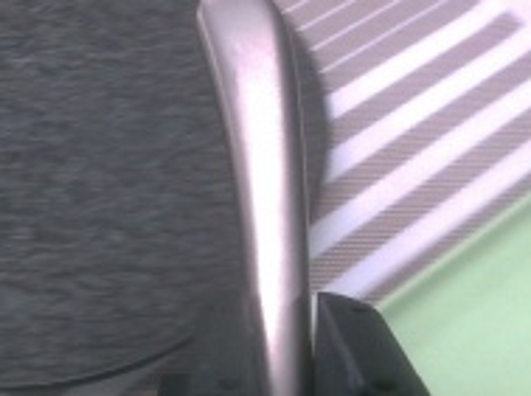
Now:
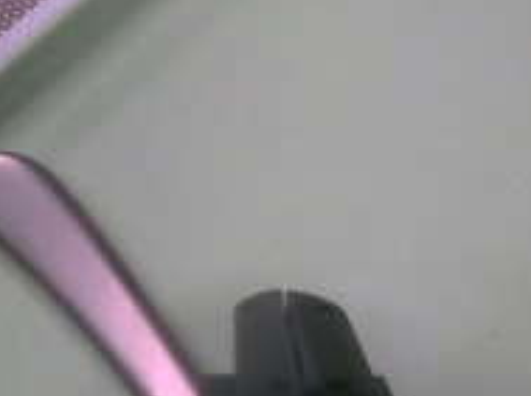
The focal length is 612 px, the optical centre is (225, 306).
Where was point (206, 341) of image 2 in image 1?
out of view
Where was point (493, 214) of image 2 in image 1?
out of view
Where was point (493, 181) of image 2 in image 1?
out of view
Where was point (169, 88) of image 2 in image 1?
[452, 340]
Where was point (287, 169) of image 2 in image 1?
out of view
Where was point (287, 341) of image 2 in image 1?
on the gripper
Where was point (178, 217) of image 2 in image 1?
out of view
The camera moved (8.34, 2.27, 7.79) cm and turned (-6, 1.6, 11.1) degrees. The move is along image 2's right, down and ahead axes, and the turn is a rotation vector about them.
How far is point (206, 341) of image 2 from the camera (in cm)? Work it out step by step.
Match in image 1: out of view, so can't triangulate
Depth by eye ~ 11.4 cm
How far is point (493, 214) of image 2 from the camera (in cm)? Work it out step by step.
Match in image 1: out of view, so can't triangulate
Depth by eye ~ 12.3 cm
